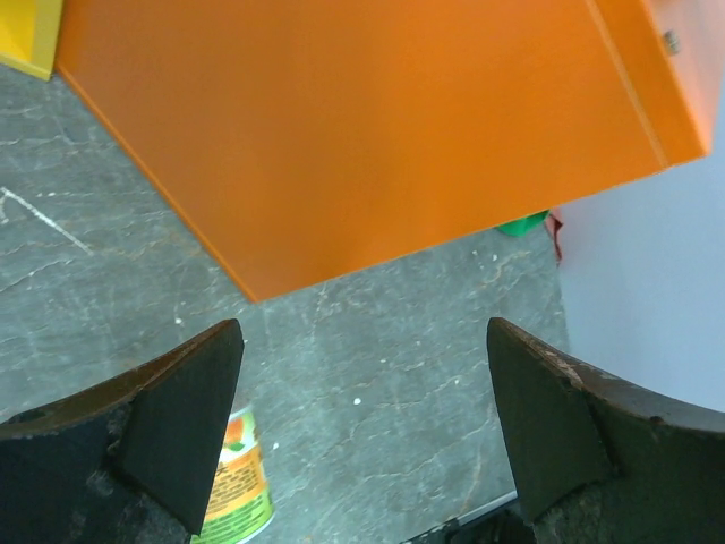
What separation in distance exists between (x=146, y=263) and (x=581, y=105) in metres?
0.325

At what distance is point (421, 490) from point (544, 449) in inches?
17.09

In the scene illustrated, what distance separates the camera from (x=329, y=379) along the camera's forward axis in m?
0.437

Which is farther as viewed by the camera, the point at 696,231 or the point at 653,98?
the point at 696,231

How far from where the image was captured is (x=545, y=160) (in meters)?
0.173

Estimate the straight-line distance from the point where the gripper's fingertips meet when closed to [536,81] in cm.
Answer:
10.7

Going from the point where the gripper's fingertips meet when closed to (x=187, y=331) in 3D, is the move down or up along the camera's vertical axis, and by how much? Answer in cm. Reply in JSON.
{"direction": "down", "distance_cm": 3.0}

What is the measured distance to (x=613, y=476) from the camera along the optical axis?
7.2cm

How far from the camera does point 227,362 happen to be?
134 millimetres

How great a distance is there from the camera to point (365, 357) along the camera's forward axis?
470 mm

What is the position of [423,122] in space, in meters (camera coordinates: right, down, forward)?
(0.023, -0.065, 0.192)

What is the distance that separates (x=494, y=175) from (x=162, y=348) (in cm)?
28.7

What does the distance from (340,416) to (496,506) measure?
0.893ft

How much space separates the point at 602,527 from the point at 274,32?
0.219m

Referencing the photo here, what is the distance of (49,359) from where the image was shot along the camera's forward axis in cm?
30.0

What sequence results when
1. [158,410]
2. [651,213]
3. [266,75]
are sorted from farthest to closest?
[651,213] > [266,75] > [158,410]

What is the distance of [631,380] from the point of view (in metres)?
0.726

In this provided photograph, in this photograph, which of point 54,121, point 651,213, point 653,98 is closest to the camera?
point 653,98

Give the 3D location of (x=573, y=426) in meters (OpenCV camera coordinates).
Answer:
(0.040, 0.030, 0.085)

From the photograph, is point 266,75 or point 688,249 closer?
point 266,75

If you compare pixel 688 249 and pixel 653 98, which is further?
pixel 688 249

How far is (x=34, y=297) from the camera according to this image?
301mm

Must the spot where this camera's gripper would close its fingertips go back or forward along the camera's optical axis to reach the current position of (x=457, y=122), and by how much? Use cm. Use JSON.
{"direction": "forward", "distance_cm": 3.4}

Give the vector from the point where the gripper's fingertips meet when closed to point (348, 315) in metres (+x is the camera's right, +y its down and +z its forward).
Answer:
(-0.020, 0.027, 0.319)

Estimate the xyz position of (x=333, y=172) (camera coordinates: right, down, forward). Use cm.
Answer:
(-2.0, -5.4, 24.3)

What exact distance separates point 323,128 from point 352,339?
28.0cm

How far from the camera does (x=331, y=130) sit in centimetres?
22.4
